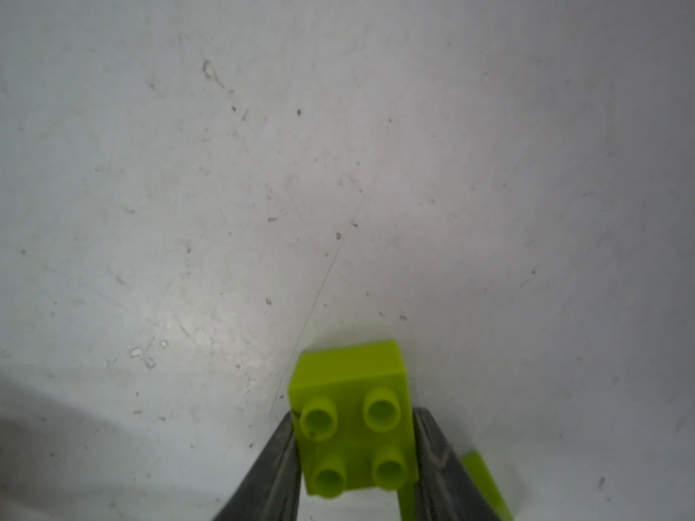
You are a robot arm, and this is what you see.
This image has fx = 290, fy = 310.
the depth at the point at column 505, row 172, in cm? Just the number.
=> 8.5
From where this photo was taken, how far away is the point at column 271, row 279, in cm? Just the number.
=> 9.2
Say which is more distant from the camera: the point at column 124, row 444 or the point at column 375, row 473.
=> point at column 124, row 444
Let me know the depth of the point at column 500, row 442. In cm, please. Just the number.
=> 9.9
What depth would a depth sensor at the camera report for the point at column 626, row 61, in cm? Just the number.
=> 8.0
